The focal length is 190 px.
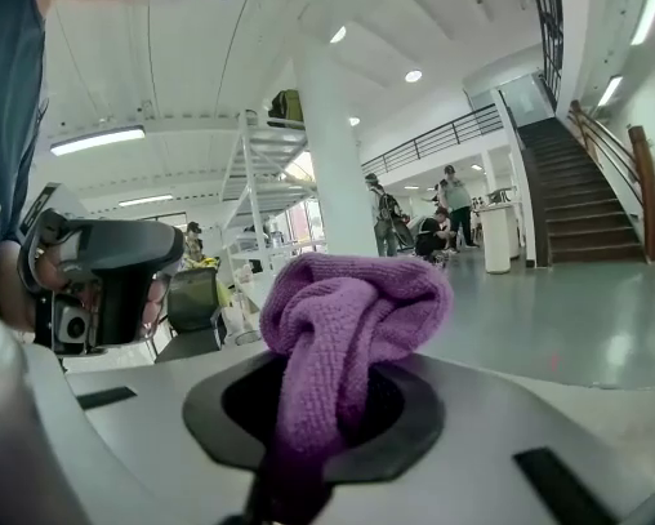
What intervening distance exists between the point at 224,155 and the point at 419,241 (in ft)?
12.28

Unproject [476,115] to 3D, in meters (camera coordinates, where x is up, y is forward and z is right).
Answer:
(4.153, 3.886, 4.396)

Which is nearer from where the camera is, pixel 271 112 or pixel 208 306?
pixel 271 112

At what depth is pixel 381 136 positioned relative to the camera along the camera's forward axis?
21.342ft

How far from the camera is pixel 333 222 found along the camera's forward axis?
46.30 inches

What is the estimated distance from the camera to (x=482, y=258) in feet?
8.19

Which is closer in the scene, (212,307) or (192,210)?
(212,307)

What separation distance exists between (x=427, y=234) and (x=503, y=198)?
2382 millimetres

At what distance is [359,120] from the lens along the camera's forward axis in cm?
609.7

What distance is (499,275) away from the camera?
1734 mm

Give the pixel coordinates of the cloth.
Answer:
(344, 306)

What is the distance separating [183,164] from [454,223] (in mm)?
5212

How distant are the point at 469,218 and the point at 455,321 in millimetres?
2879

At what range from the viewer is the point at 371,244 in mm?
1216

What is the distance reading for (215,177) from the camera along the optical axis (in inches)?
141.37

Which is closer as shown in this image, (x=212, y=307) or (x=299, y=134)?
(x=299, y=134)

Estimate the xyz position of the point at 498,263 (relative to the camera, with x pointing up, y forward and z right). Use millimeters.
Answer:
(-56, 1778, 1910)

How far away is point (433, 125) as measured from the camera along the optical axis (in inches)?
193.85
